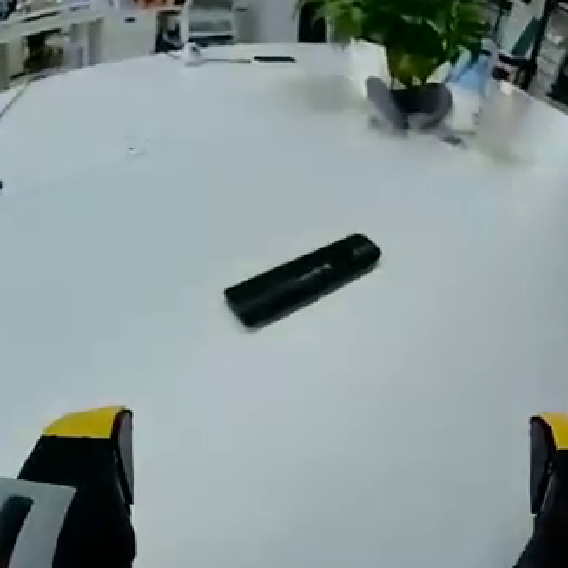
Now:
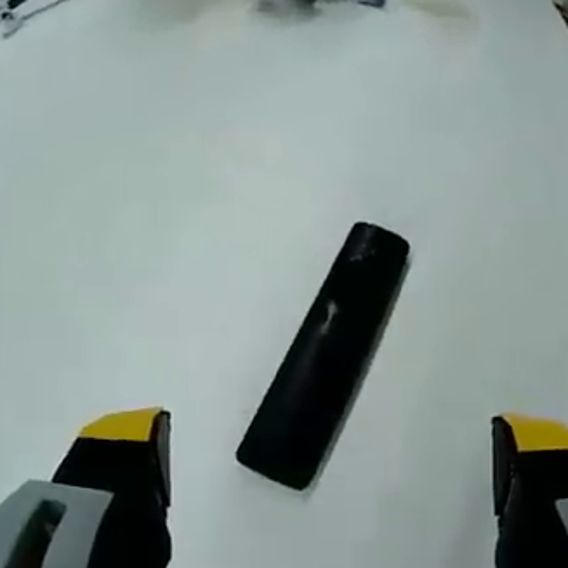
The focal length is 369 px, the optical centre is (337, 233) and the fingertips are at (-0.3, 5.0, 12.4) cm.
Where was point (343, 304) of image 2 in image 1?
[332, 266]
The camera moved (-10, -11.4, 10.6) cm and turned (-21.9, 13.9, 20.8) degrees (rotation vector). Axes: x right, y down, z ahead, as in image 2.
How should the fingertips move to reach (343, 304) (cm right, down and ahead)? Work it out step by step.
Match in image 1: (332, 266)
Lens distortion: small
Without the rotation = (332, 266) rotated by (21.9, -13.9, -20.8) degrees = (225, 140)
Shift in y = 140 − 304 = -164 px
Pixels from centre = 140 − 233 = -93 px
Depth = (focal length × move down − pixels from centre × move ahead) ÷ shift = (369 × (-11.4) − (-93) × 10.6) ÷ (-164) = (-4206.6 − (-985.8)) ÷ (-164) = -3220.8 ÷ (-164) = 19.6 cm
Right of the camera = (x − centre x) × depth ÷ focal length = (343 − 337) × 19.6 ÷ 369 = 0.3 cm
Down from the camera = (y − centre y) × depth ÷ focal length = (304 − 233) × 19.6 ÷ 369 = 3.8 cm
Offset = (right, down, depth) − fingertips = (0.3, 3.8, 19.6) − (-0.3, 5.0, 12.4) = (0.6, -1.2, 7.2) cm
Between the fingers? no
